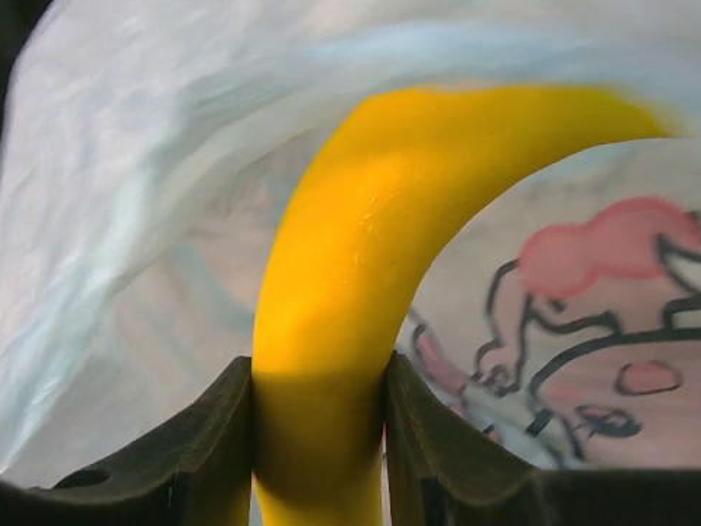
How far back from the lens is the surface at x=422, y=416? 3.9 inches.
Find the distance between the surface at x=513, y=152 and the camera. 4.3 inches.
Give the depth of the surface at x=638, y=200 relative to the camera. 7.9 inches.
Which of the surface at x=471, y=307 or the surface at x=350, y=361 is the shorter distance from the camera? The surface at x=350, y=361.
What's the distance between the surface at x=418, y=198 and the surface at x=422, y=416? 1.6 inches.
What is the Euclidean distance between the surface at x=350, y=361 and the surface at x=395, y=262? 0.9 inches.
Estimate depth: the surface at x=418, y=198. 4.3 inches.
